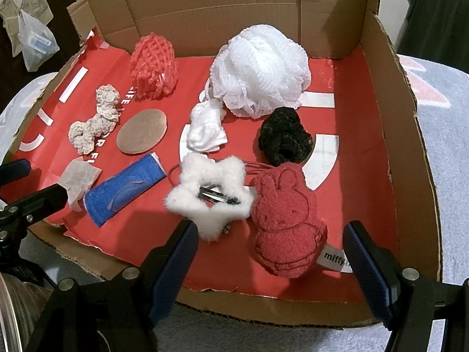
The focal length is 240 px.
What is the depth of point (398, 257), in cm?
11.4
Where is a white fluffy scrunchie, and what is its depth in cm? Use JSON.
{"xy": [199, 171], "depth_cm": 16.8}
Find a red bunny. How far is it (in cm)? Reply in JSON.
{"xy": [291, 237], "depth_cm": 12.8}
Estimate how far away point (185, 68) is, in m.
0.273
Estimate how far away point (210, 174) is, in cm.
16.8
